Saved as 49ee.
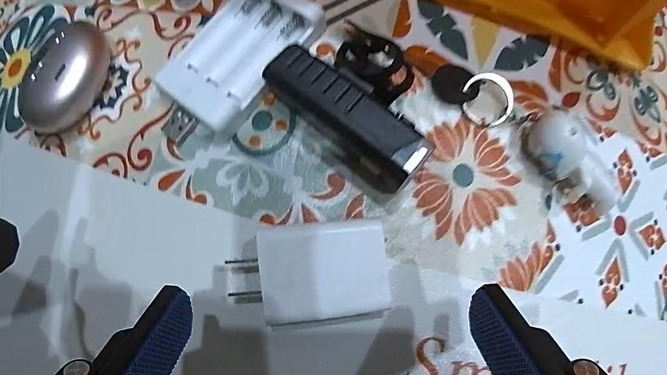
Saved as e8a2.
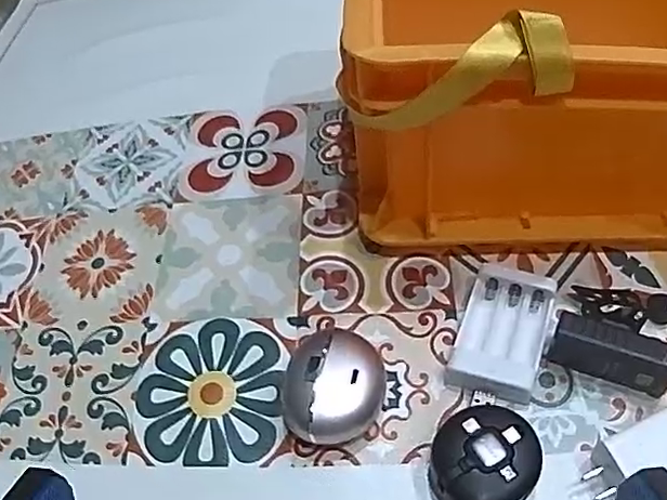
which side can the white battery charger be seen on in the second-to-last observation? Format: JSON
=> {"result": "left"}
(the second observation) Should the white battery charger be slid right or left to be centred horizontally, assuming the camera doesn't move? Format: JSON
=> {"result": "left"}
